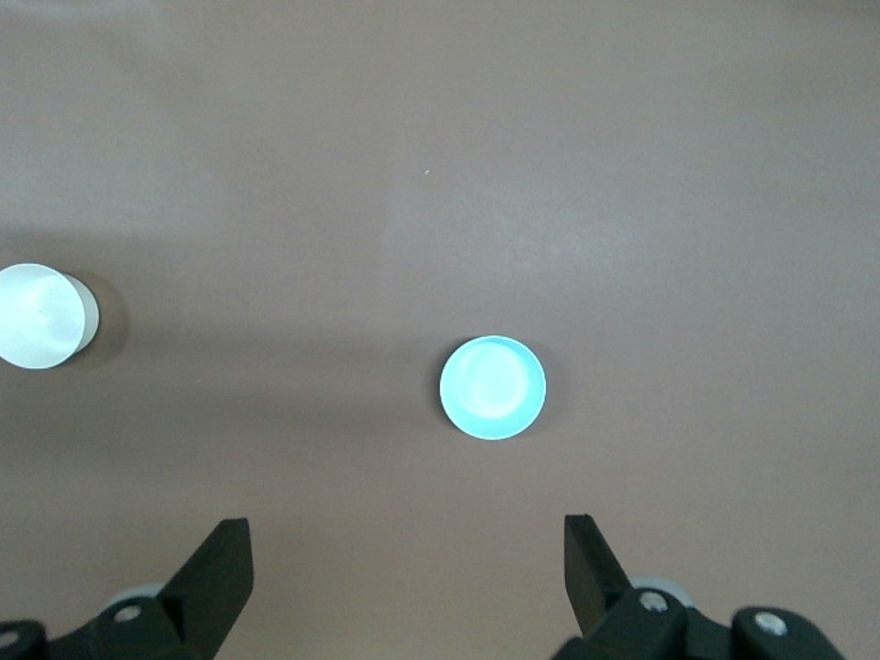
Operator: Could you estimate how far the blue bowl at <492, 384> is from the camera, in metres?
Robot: 0.632 metres
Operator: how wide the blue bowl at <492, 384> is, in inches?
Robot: 4.7 inches
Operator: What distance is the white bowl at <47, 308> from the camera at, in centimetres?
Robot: 61.7 centimetres
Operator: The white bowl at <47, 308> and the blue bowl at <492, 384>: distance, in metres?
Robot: 0.530 metres
